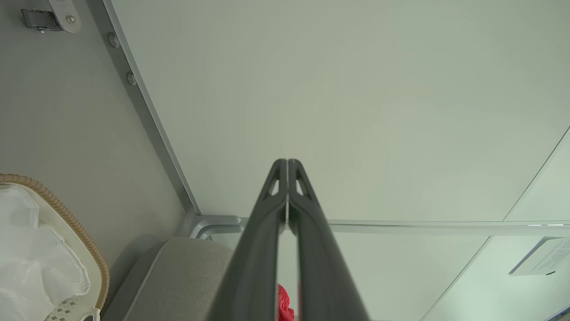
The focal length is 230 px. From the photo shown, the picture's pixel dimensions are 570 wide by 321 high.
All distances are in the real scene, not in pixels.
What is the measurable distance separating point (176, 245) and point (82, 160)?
0.320 meters

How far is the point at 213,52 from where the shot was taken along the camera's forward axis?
53.0 centimetres

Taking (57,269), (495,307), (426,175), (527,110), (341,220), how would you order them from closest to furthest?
(57,269), (527,110), (426,175), (341,220), (495,307)

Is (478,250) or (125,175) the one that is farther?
(478,250)

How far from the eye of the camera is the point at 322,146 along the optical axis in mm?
681

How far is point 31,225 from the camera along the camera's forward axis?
0.321 metres

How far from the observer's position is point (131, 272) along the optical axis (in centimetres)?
59.5

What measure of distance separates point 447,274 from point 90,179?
4.616ft

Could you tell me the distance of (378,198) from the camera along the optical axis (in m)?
0.790

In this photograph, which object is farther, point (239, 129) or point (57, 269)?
point (239, 129)

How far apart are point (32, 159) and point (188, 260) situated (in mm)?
400

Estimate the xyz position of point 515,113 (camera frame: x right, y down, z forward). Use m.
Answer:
(0.573, -0.116, 0.544)

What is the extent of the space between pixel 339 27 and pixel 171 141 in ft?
1.885

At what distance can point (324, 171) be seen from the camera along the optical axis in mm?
739

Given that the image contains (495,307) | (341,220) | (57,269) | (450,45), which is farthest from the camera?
(495,307)

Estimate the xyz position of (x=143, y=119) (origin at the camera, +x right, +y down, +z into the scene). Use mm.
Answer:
(-447, -131, 702)

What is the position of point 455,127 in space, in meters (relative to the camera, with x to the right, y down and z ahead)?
(0.447, -0.088, 0.587)

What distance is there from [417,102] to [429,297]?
45.89 inches

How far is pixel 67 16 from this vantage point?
15.29 inches

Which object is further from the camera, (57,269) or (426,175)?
(426,175)

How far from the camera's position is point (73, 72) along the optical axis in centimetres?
47.5

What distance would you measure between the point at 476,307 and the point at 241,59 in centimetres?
171.8

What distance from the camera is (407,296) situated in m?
1.214
